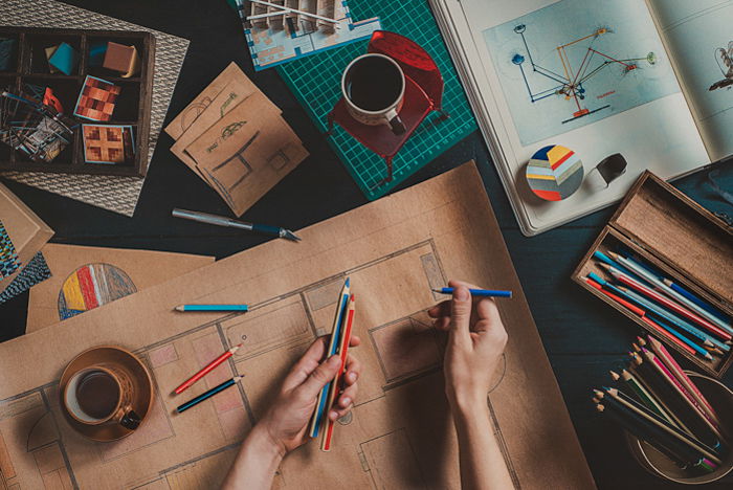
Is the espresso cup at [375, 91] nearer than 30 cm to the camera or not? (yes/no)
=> no
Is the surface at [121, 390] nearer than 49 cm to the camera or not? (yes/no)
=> no
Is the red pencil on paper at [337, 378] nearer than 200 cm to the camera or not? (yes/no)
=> yes
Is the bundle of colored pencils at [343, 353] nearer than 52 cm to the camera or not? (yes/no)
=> no
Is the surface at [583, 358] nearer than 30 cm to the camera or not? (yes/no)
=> no
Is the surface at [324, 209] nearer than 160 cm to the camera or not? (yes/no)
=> yes
